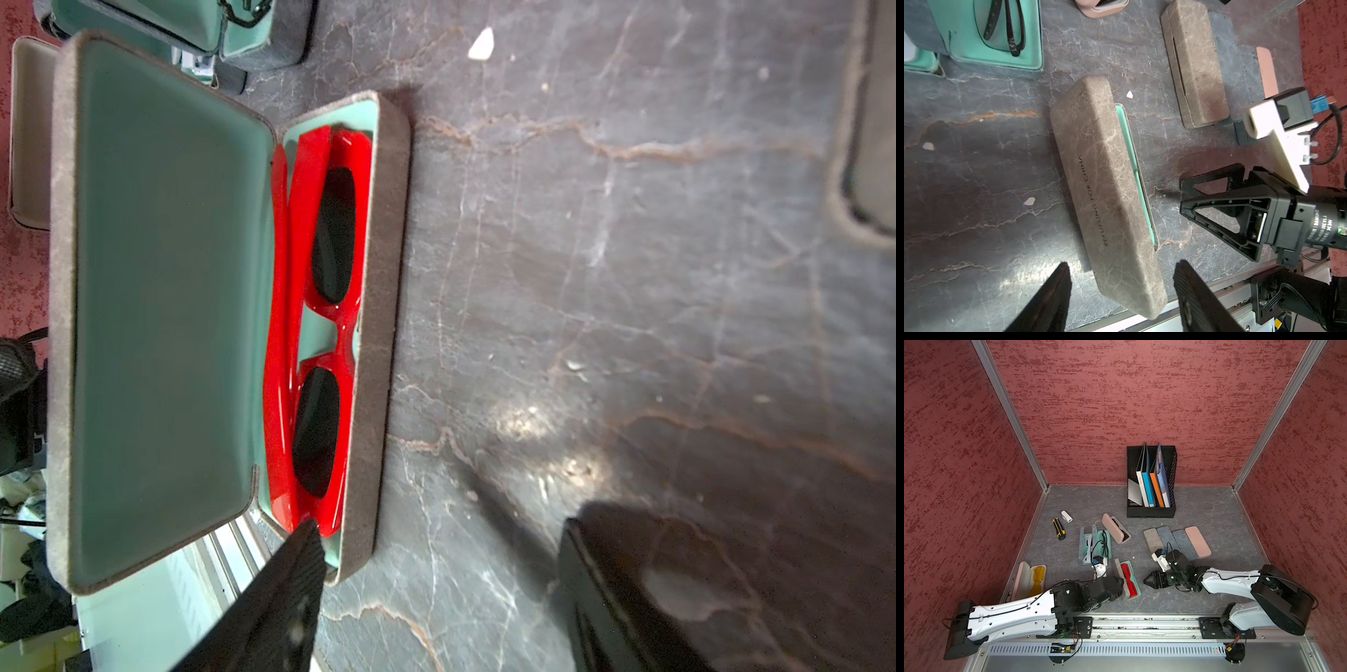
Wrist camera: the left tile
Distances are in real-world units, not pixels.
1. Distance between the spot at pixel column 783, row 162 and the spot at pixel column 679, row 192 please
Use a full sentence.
The estimated distance from the spot at pixel column 679, row 192 to the spot at pixel column 783, row 162 is 17 millimeters.
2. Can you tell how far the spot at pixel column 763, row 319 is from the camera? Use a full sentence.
Seen from the camera, the spot at pixel column 763, row 319 lies at a depth of 75 millimeters.
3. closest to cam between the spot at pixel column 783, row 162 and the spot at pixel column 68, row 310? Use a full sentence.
Of the two, the spot at pixel column 783, row 162 and the spot at pixel column 68, row 310, the one nearest the camera is the spot at pixel column 783, row 162.
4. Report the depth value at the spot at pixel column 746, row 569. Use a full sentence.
The estimated depth of the spot at pixel column 746, row 569 from the camera is 77 millimeters.
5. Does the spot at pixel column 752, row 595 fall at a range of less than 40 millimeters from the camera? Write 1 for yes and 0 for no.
0
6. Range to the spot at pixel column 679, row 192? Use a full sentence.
The image puts the spot at pixel column 679, row 192 at a depth of 83 millimeters.
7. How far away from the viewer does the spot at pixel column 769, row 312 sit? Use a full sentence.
Looking through the camera, the spot at pixel column 769, row 312 is about 74 millimeters away.
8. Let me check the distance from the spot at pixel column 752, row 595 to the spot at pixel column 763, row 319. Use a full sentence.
The vector from the spot at pixel column 752, row 595 to the spot at pixel column 763, row 319 has a length of 50 millimeters.
